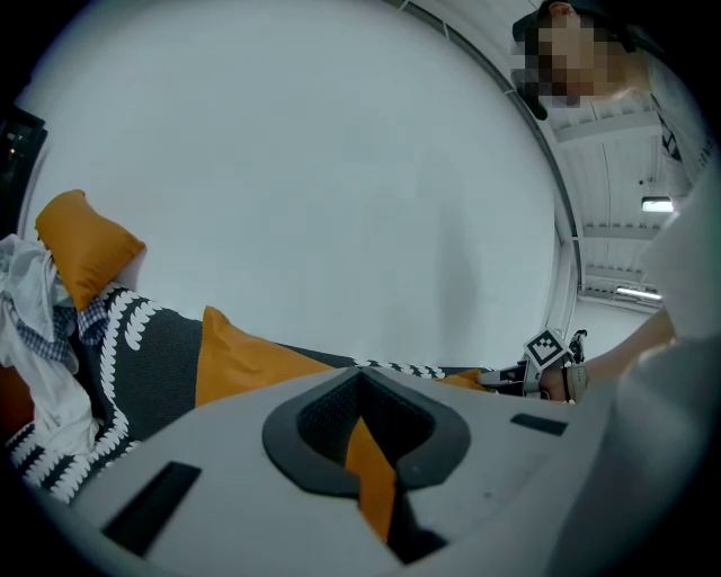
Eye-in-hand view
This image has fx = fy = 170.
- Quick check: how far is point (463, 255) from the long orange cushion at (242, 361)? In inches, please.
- 24.0in.
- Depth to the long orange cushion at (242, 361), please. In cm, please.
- 12.5cm.
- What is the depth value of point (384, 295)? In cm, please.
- 41.2cm.
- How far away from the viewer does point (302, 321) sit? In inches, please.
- 13.6in.
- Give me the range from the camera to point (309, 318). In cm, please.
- 35.1cm.
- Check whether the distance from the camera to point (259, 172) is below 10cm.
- No.
